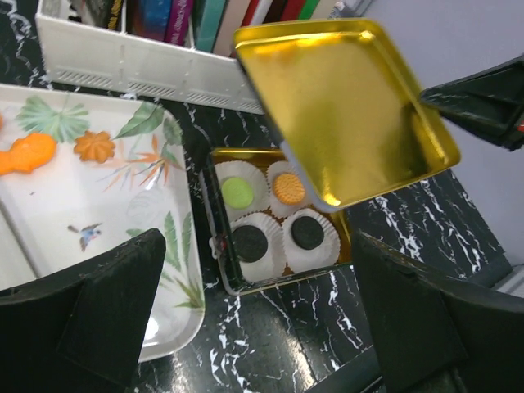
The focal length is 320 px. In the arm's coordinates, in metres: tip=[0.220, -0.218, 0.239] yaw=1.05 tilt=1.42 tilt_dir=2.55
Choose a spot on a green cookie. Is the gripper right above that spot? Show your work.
Green cookie: pixel (237, 191)
Where the gripper would land: (171, 319)
Offset right in the picture ≈ 0.059 m
Offset up in the picture ≈ 0.162 m
Picture right, in the arm's axes = (cos(yaw), sin(yaw)) = (cos(1.05), sin(1.05)) = (0.498, 0.867)
Picture up, in the arm's axes = (-sin(yaw), cos(yaw)) = (-0.867, 0.498)
Move = offset right × picture right + offset up × picture up = 0.059 × (0.498, 0.867) + 0.162 × (-0.867, 0.498) = (-0.111, 0.132) m
Goal = tip + move = (0.220, -0.218) + (-0.111, 0.132) = (0.109, -0.086) m
Distance to move = √((-0.111)² + 0.132²) = 0.172 m
Lined up (within 0.02 m)? 0.172 ≥ 0.02, so no
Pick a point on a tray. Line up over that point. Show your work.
Tray: pixel (74, 209)
Where the gripper would land: (171, 319)
Offset right in the picture ≈ -0.118 m
Offset up in the picture ≈ 0.099 m
Picture right, in the arm's axes = (cos(yaw), sin(yaw)) = (cos(1.05), sin(1.05)) = (0.498, 0.867)
Picture up, in the arm's axes = (-sin(yaw), cos(yaw)) = (-0.867, 0.498)
Move = offset right × picture right + offset up × picture up = -0.118 × (0.498, 0.867) + 0.099 × (-0.867, 0.498) = (-0.145, -0.053) m
Goal = tip + move = (0.220, -0.218) + (-0.145, -0.053) = (0.075, -0.271) m
Distance to move = √((-0.145)² + (-0.053)²) = 0.154 m
Lined up already (within 0.02 m)? 0.154 ≥ 0.02, so no
